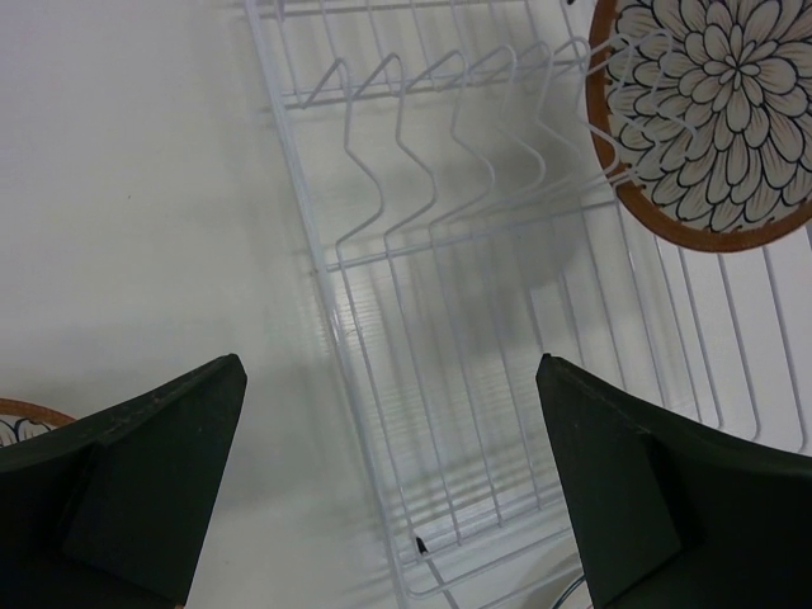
Prompt: If the robot moves its gripper to the right, does the gripper move away from the flower-patterned plate at pixel [733, 145]?
A: No
B: Yes
Response: A

Prompt: Does the dish rack at pixel [477, 248] appear to the left or to the right of the flower-patterned plate at pixel [733, 145] in the frame?
A: right
B: left
Response: B

Prompt: fingertips short of the dish rack at pixel [477, 248] after moving the gripper 40 cm forward?
A: No
B: Yes
Response: A

Prompt: In the image, going from the flower-patterned plate at pixel [733, 145] to the dish rack at pixel [477, 248], is the direction up or down?
A: up
B: down
Response: B

